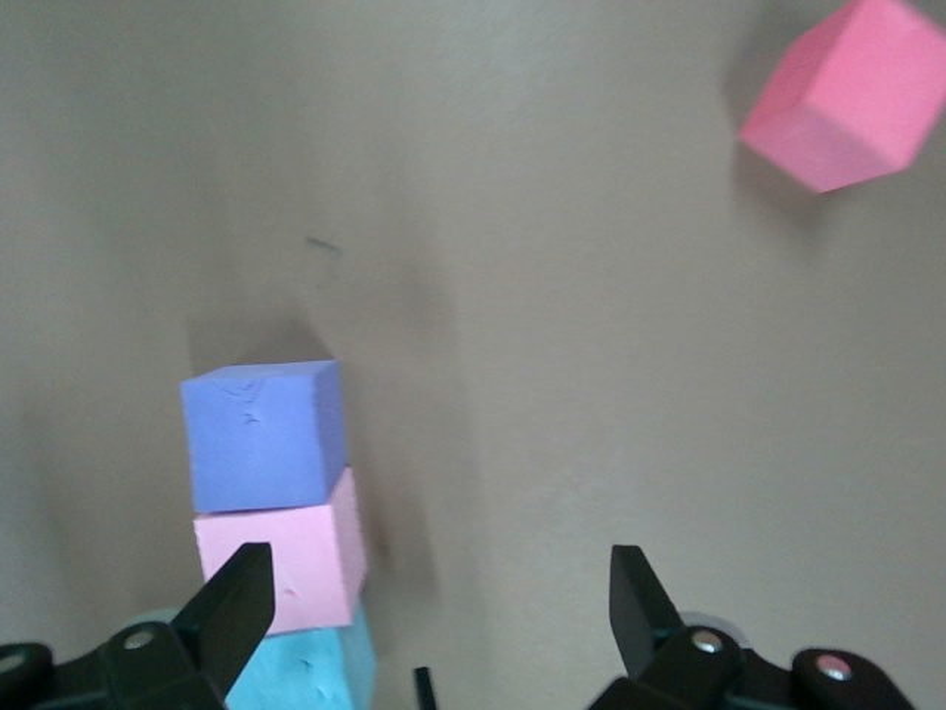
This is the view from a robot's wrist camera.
The horizontal and vertical correction to target the gripped pink cube at (849,107) is 0.179 metres to the right and 0.169 metres up.
On the wrist cam picture, the light blue block at (320,669) is away from where the fingers aim, vertically, by 0.086 metres down.
The approach-axis offset between the TCP and the light blue block at (320,669) is 0.087 metres.
